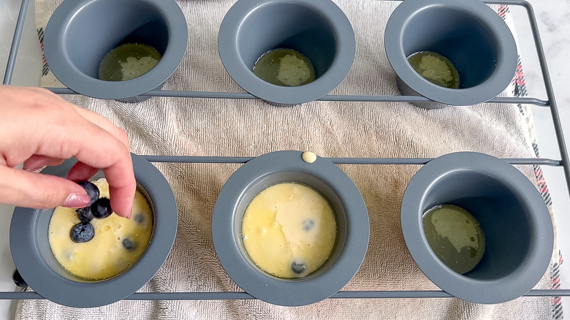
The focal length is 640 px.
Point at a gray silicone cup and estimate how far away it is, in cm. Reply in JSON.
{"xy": [78, 288], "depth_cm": 34.0}
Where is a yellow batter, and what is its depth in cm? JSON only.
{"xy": [103, 241], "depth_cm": 37.5}
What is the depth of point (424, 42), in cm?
46.0
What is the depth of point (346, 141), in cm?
43.0
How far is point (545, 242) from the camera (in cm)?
36.2
